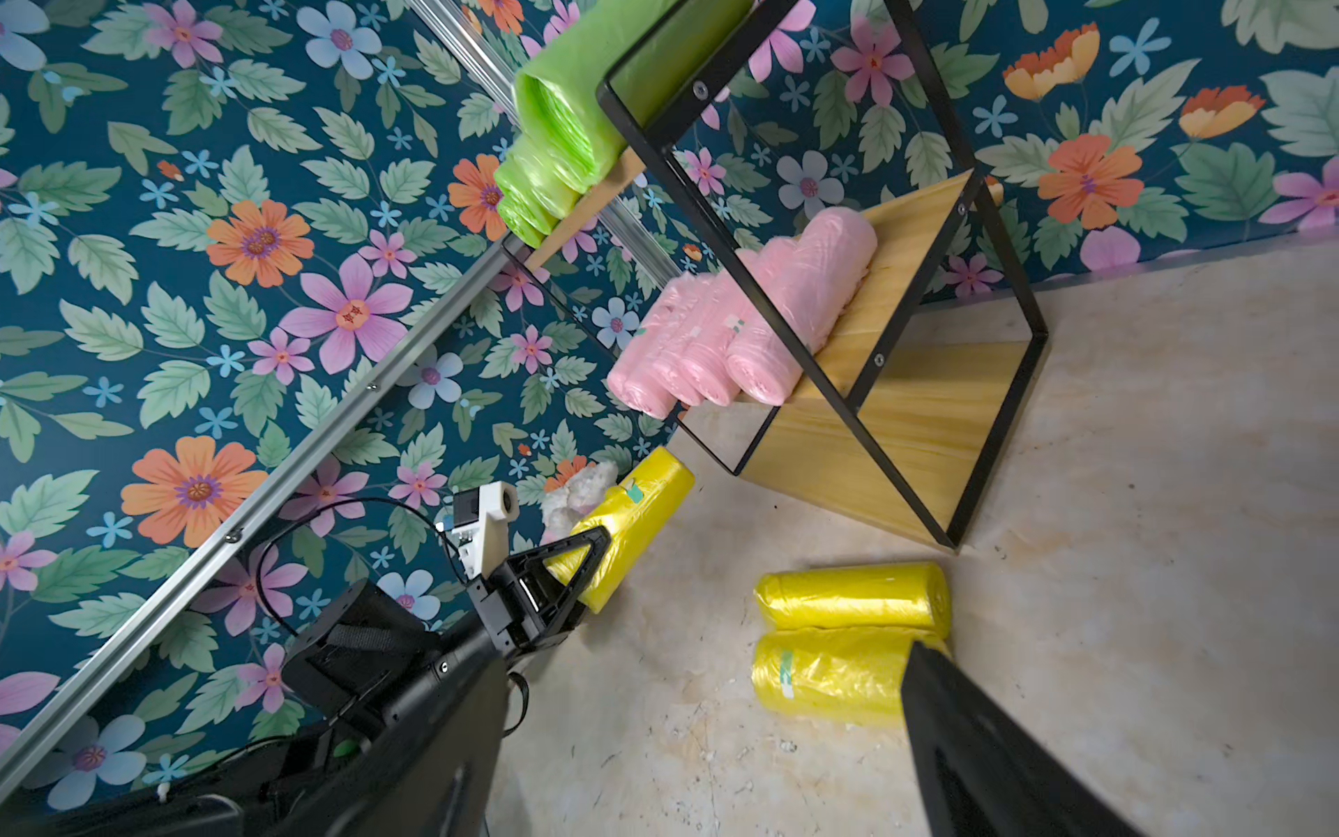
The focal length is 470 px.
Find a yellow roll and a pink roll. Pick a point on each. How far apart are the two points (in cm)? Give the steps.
Yellow roll: at (890, 594), depth ≈ 32.6 cm
Pink roll: at (820, 277), depth ≈ 31.0 cm
Offset across the image ≈ 20.8 cm
Depth offset = 32.6 - 31.0 = 1.6 cm
Distance = √(offset across the image² + depth offset²) = √(20.8² + 1.6²) = 20.9 cm
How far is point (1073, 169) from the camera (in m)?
0.41
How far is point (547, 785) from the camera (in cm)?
50.5
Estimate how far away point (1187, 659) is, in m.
0.24
